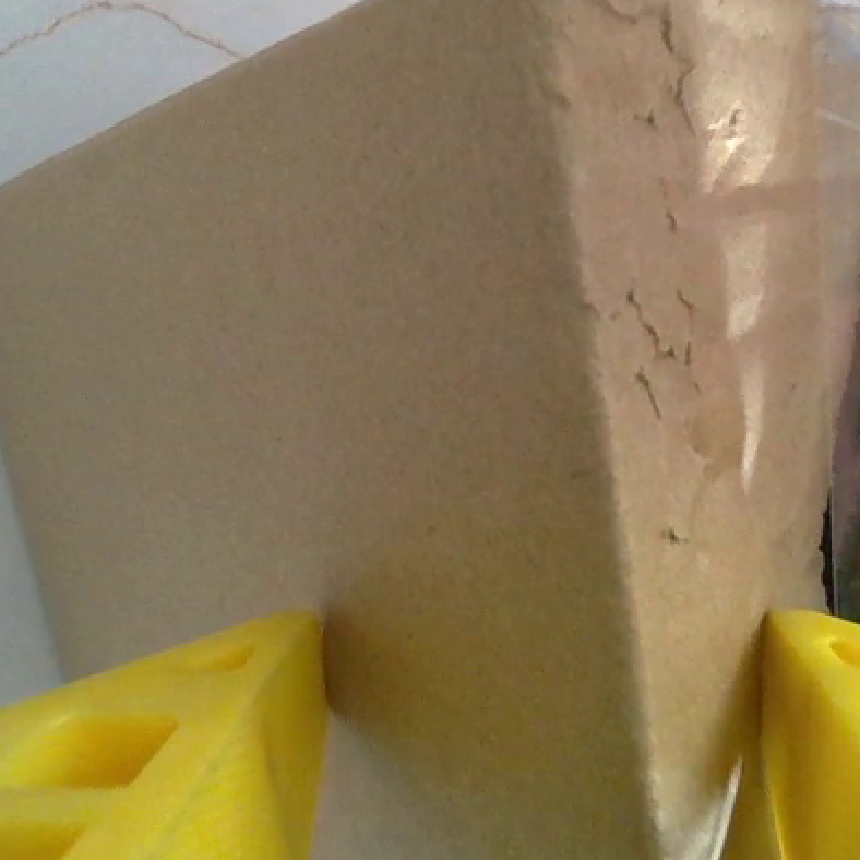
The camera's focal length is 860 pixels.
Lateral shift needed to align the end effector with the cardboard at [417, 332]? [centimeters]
left: 1.1cm
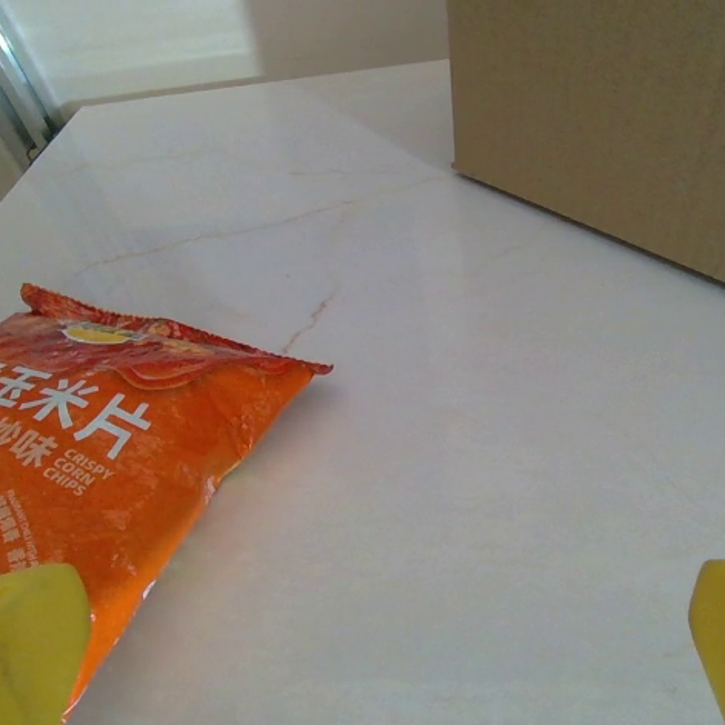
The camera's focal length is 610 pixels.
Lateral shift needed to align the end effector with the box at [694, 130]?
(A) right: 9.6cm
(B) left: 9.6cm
(A)
